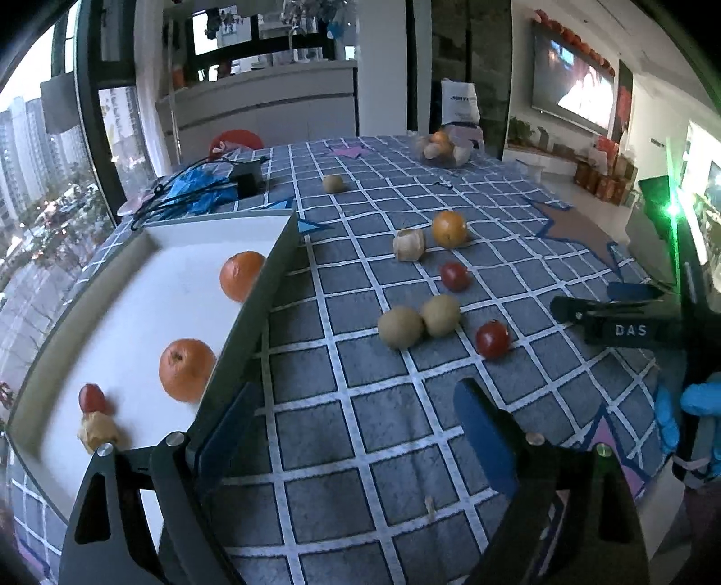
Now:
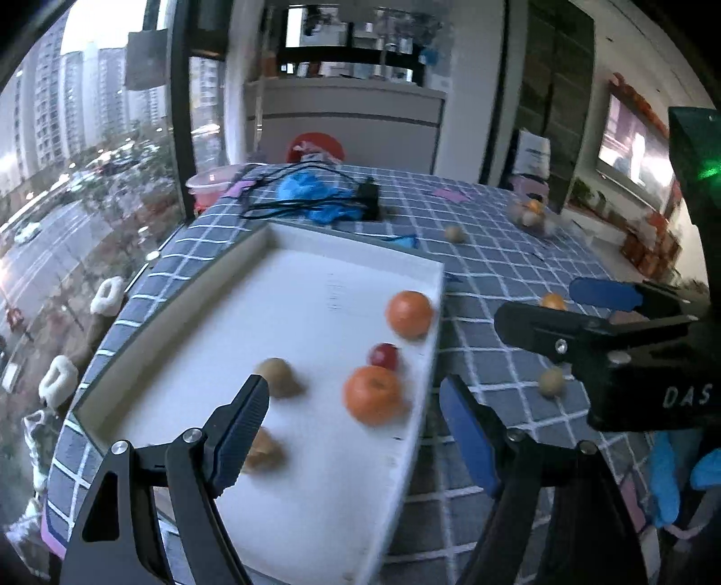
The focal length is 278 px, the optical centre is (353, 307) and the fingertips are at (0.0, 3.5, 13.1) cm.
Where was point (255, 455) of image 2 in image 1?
[91, 440]
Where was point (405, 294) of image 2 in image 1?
[235, 256]
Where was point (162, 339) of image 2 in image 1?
[62, 357]
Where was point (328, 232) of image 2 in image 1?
[192, 220]
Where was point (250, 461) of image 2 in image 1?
[92, 445]
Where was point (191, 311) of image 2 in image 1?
[82, 327]
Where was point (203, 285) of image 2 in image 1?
[88, 301]
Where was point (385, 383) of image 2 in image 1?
[181, 353]
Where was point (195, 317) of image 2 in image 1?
[87, 332]
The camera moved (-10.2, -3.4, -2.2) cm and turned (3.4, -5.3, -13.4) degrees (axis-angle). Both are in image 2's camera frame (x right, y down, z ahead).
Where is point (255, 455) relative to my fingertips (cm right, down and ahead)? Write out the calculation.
Same point in image 1: (91, 440)
Lens distortion: too large to triangulate
Estimated depth ~ 12.7 cm
Right of the camera ~ -5.3 cm
Down from the camera ~ 7.9 cm
Offset = (right, down, depth) - fingertips = (-5.3, 7.9, 12.7) - (0.0, 3.5, 13.1) = (-5.3, 4.4, -0.4) cm
Would closing now pinch that exact spot? no
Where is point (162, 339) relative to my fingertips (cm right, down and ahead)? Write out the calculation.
Same point in image 1: (62, 357)
Lens distortion: too large to triangulate
Estimated depth ~ 18.9 cm
Right of the camera ~ -15.8 cm
Down from the camera ~ 2.7 cm
Offset = (right, down, depth) - fingertips = (-15.8, 2.7, 18.9) - (0.0, 3.5, 13.1) = (-15.8, -0.8, 5.8) cm
Would closing now pinch that exact spot? no
